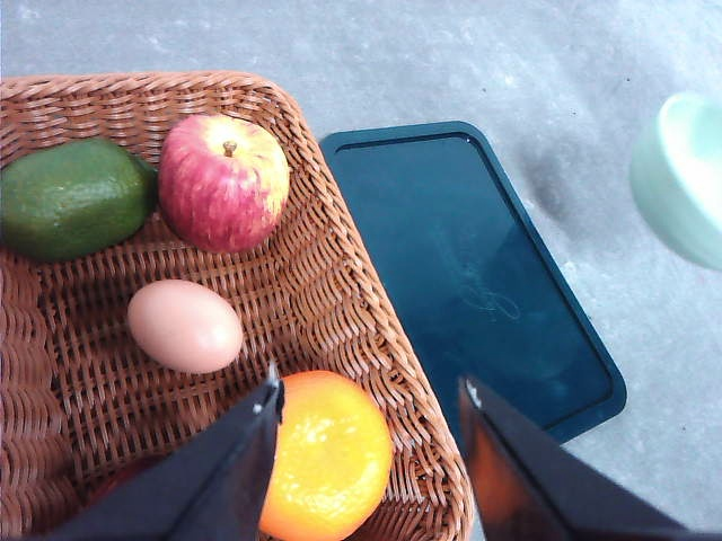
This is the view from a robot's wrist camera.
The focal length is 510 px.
Along the camera axes (x right, y down, z forward), how far is the egg from the camera in each direction? Give signed values in cm.
Answer: (-9.3, 2.8, 25.1)
Assuming the axes x right, y down, z forward, what is the location of the apple in cm relative to the camera?
Answer: (-7.8, -4.5, 26.3)
Determine the 3D coordinates of the avocado in the camera frame, defined as x right, y down, z forward, and express them in cm.
Answer: (-14.6, -3.5, 24.9)
